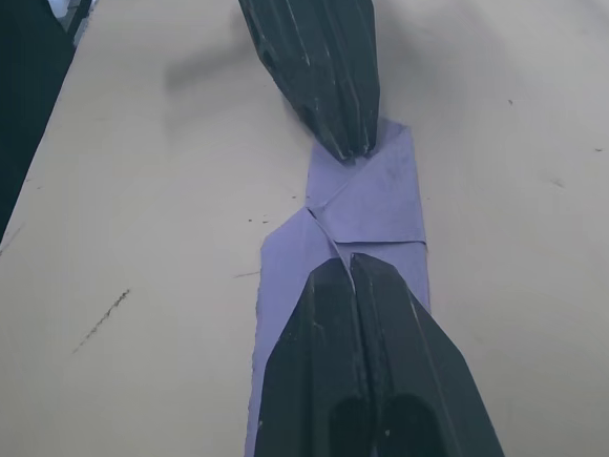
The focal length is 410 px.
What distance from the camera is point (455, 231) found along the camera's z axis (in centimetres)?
10.3

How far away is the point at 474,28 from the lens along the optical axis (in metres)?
0.14

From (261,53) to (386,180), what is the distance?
2.02 inches

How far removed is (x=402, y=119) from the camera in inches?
4.92

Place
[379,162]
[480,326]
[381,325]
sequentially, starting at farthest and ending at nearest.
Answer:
[379,162], [480,326], [381,325]

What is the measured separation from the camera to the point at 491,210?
104 millimetres

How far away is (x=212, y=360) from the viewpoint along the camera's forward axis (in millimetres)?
95

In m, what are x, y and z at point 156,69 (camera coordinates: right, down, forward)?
(-0.057, -0.062, 0.160)

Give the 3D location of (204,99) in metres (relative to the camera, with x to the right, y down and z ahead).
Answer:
(-0.036, -0.046, 0.148)

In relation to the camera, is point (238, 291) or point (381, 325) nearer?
point (381, 325)

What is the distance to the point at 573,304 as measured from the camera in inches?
3.52

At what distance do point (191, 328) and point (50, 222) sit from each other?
2.48 inches

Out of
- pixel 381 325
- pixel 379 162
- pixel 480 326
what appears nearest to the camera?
pixel 381 325

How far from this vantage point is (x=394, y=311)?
0.07 metres

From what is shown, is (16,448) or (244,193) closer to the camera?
(16,448)

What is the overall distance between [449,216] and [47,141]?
0.14m

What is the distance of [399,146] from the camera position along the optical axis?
11.9 cm

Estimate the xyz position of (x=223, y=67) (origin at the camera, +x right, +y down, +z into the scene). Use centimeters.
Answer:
(-3.1, -6.1, 15.5)

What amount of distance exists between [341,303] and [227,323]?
3.5cm

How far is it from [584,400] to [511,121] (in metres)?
0.08

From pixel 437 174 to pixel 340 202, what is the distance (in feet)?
0.09

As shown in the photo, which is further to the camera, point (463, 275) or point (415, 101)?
point (415, 101)

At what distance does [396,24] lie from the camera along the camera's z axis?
0.15 meters
